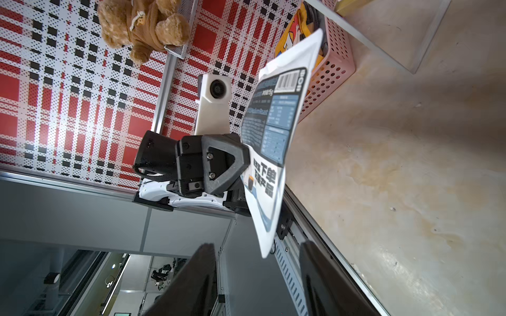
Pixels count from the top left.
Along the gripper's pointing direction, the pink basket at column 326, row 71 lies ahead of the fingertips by 35.3 cm.
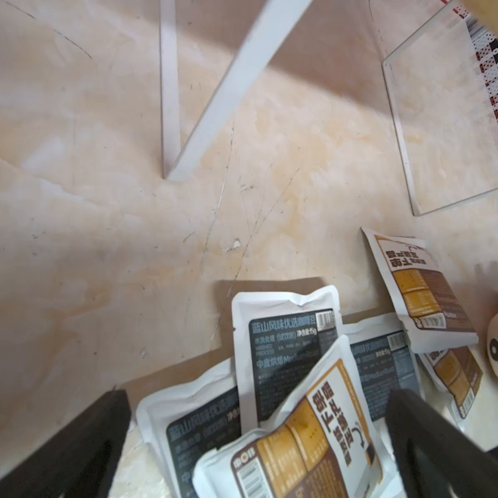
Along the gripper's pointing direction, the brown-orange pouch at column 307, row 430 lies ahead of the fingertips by 3.5 cm.
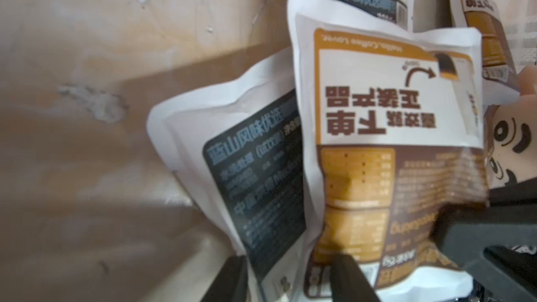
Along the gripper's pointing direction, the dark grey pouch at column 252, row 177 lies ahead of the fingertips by 1.7 cm.
